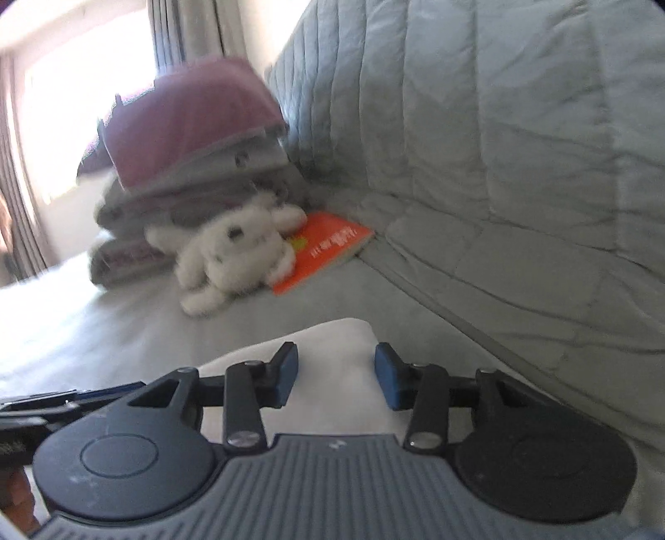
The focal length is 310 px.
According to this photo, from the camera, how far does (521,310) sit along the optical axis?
21.8 cm

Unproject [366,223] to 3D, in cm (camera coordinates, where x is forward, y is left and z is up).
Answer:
(46.7, -4.9, 8.0)

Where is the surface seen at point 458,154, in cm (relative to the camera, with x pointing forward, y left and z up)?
(30.4, -13.7, 13.5)

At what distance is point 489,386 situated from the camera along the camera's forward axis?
7.4 centimetres

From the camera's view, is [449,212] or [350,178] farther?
[350,178]

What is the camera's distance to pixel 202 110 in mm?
441

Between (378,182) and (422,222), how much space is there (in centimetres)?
14.2

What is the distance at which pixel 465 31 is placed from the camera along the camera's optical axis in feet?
0.771

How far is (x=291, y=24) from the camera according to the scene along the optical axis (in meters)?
1.007

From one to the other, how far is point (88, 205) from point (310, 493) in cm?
289.8

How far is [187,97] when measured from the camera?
0.427 m

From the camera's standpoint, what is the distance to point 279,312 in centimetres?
36.2

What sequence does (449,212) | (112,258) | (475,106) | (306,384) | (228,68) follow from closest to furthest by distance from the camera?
(306,384)
(475,106)
(449,212)
(228,68)
(112,258)

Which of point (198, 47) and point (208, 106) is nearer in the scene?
point (208, 106)

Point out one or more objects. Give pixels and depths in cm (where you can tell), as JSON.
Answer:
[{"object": "quilted grey backrest", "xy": [520, 146], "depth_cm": 22.3}, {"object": "garment", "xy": [333, 332], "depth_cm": 19.7}, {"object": "white plush toy", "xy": [237, 254], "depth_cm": 41.5}, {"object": "orange book", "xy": [328, 249], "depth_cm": 45.2}, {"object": "curtained window", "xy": [83, 104]}]

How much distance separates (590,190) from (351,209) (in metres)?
0.396

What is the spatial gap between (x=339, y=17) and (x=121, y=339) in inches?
29.73

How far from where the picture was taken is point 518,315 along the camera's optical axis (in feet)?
0.716
